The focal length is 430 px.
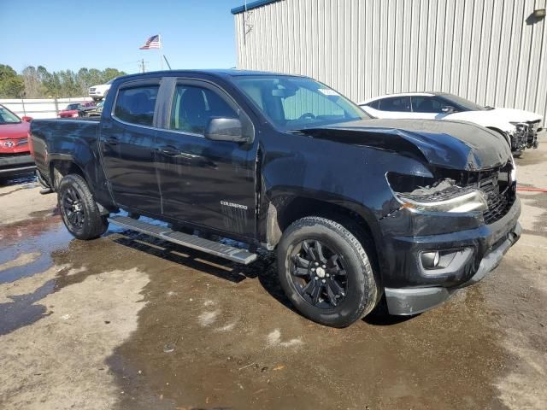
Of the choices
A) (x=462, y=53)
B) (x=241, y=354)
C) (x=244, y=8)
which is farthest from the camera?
(x=244, y=8)

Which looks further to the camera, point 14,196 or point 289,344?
point 14,196

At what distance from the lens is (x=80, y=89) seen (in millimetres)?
72750

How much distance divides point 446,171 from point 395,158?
359 mm

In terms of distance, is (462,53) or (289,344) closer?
(289,344)

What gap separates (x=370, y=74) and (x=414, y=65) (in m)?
1.68

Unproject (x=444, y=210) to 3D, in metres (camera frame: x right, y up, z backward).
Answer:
(1.07, -0.03, -2.72)

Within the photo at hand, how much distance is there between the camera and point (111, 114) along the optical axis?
475cm

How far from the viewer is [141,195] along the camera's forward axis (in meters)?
4.47

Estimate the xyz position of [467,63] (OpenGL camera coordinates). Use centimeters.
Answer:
(596, 433, -1331)

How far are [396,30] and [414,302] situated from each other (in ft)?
45.1

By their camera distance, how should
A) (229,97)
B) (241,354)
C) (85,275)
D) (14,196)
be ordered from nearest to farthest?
(241,354)
(229,97)
(85,275)
(14,196)

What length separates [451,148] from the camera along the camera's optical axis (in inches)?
108

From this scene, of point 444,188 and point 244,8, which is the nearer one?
point 444,188

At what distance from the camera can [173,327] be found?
11.2 ft

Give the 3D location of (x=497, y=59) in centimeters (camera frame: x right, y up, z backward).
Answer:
(661, 431, -1285)

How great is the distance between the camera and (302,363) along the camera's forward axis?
2883 millimetres

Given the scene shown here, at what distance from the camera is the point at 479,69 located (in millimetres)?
13156

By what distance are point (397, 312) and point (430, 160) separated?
1.01 metres

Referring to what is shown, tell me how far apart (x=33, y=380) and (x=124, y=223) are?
208cm

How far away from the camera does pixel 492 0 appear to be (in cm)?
1260

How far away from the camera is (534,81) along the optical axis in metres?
12.4

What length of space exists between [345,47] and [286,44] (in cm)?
281
